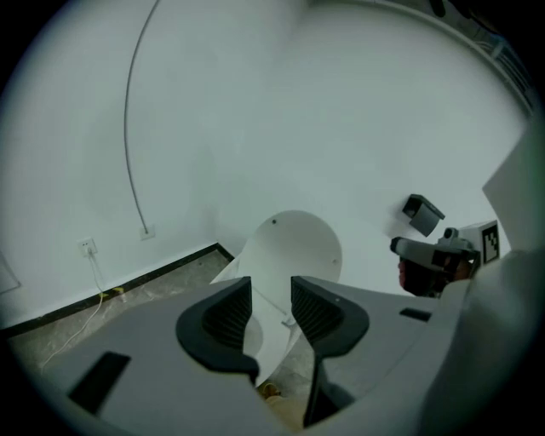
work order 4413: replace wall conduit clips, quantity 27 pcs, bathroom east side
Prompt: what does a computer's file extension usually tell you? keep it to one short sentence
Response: it usually tells you what type of file it is.

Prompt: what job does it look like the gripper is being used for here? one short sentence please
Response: it looks like it's working around a white toilet, maybe to clean it or move its lid.

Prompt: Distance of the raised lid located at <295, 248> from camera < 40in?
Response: Yep.

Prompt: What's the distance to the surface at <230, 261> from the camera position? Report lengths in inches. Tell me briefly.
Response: Close to 44.6in.

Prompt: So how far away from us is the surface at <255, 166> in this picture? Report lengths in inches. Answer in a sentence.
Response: It's roughly 32.0in from the lens.

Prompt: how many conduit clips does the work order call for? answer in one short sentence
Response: it calls for 27 pcs.

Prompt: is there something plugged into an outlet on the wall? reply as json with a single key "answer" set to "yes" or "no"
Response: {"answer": "yes"}

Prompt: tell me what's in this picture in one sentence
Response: a wide fisheye view past black gripper fingers shows what looks like a white toilet with its lid up in a corner with pale walls, with cords along the wall and a second gripper off to the right.

